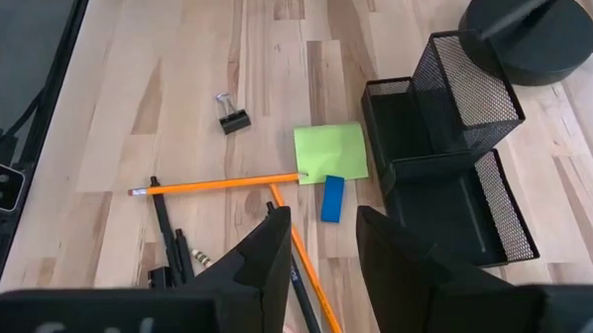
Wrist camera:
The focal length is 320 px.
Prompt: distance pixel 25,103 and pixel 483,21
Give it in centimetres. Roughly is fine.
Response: 58 centimetres

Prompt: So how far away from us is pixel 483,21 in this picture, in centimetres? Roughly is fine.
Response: 40 centimetres

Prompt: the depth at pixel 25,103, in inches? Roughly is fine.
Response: 16 inches

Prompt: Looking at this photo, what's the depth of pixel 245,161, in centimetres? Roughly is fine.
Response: 36 centimetres

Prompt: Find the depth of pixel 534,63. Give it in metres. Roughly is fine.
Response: 0.37 metres

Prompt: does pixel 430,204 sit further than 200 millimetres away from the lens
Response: yes

